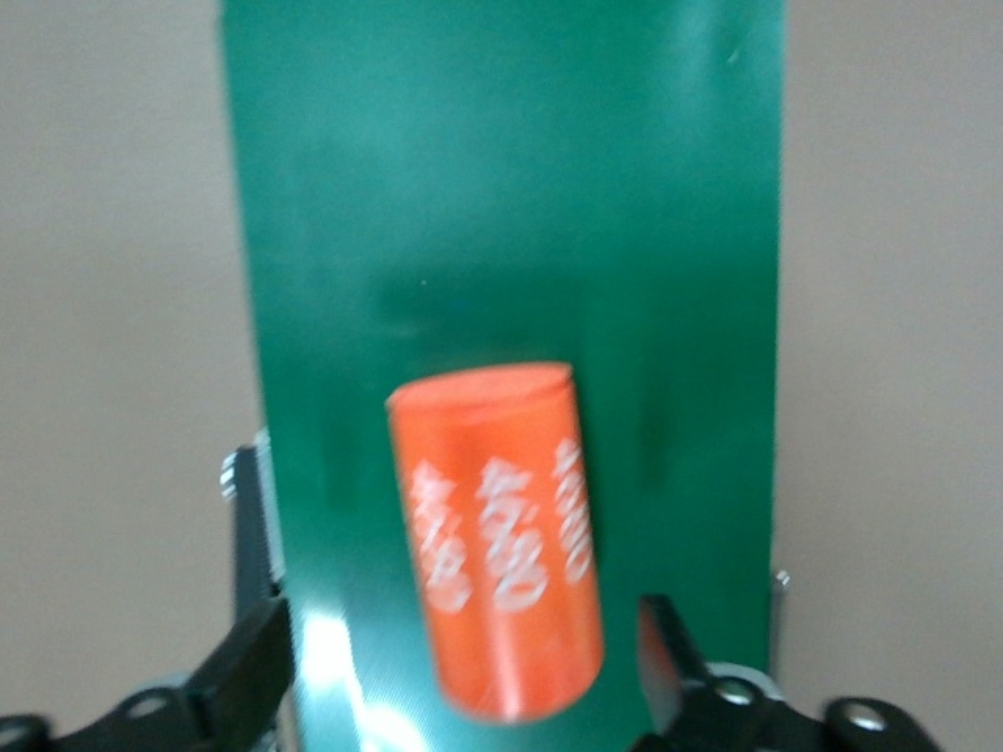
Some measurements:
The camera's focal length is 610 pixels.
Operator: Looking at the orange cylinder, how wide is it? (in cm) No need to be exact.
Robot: Around 5 centimetres across.
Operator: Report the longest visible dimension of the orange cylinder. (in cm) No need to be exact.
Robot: Looks like 9 centimetres.
